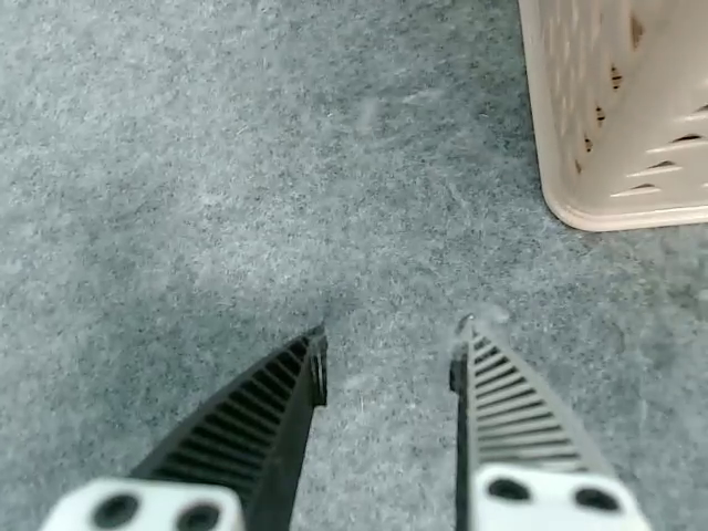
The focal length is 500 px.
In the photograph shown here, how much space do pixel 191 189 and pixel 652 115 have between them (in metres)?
0.179

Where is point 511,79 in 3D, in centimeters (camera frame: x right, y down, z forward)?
(6.4, -7.5, 20.3)

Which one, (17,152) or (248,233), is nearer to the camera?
(248,233)

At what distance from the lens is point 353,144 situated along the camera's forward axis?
0.695 feet

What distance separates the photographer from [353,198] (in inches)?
8.10

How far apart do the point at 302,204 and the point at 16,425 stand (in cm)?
15.6

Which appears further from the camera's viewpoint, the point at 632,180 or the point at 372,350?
the point at 372,350

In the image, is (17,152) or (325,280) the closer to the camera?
(325,280)

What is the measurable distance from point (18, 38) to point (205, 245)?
17.7 centimetres

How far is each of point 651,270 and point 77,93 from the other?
27.1 centimetres

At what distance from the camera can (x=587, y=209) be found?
6.65 inches

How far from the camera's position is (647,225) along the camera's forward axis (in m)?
0.174

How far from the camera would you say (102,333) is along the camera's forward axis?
21.7cm

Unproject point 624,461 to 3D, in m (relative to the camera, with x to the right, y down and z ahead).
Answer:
(0.088, 0.064, 0.162)

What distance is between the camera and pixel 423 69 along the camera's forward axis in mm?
213

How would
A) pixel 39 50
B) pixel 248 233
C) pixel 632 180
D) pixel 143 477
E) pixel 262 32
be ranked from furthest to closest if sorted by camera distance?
pixel 39 50 > pixel 262 32 > pixel 248 233 > pixel 632 180 > pixel 143 477

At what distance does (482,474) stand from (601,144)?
0.093m

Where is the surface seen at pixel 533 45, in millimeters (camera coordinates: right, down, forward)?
(70, -85, 194)

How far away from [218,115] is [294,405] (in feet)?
0.543

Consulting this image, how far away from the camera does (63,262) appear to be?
231 millimetres

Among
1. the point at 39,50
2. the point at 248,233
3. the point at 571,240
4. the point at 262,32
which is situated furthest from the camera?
the point at 39,50

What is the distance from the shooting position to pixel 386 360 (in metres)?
0.187

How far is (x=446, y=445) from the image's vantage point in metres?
0.175
